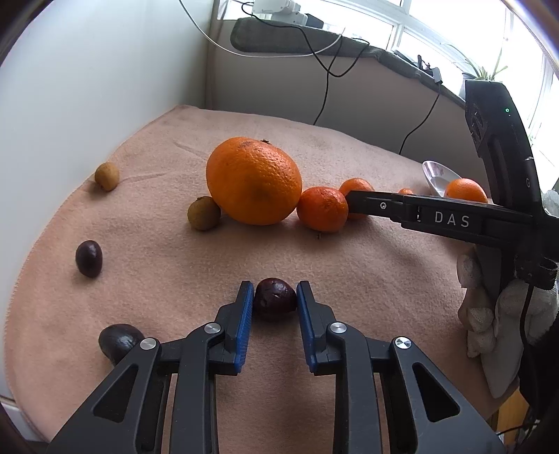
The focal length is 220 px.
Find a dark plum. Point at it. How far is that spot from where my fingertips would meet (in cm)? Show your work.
Where the fingertips would meet: pixel (275, 288), depth ≈ 13.1 cm
Dark plum: pixel (275, 303), depth ≈ 10.9 cm
Forward = object depth - fingertip depth = 10.9 - 13.1 = -2.2 cm
Right of the fingertips ≈ 0.0 cm
Down from the fingertips ≈ 0.3 cm
Straight-line distance = √(forward² + right² + down²) = √((-2.2)² + 0.0² + 0.3²) = 2.2 cm
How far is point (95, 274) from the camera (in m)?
0.108
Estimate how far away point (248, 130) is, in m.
0.274
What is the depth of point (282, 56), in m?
0.343
